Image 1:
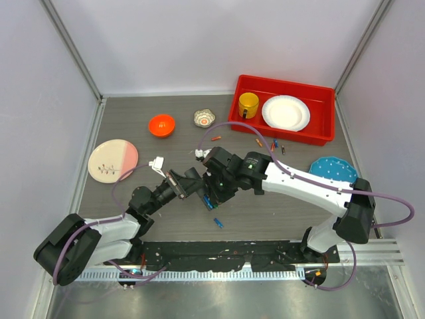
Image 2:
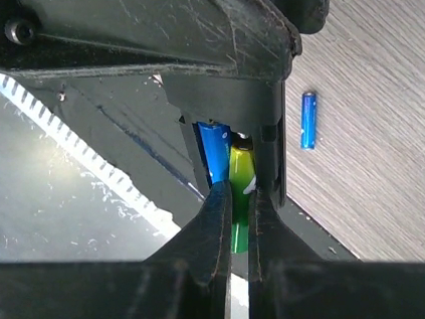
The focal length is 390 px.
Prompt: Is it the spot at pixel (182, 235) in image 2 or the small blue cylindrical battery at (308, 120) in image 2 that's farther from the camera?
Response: the small blue cylindrical battery at (308, 120) in image 2

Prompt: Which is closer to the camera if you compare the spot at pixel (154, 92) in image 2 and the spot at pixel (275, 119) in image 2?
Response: the spot at pixel (275, 119) in image 2

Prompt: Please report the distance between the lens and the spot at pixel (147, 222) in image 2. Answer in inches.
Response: 15.6 in

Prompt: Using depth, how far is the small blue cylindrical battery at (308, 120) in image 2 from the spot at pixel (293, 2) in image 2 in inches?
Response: 7.5 in

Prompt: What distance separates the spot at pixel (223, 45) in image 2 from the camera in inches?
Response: 3.5 in

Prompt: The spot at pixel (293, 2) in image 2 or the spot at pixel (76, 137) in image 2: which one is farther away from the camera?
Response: the spot at pixel (76, 137) in image 2

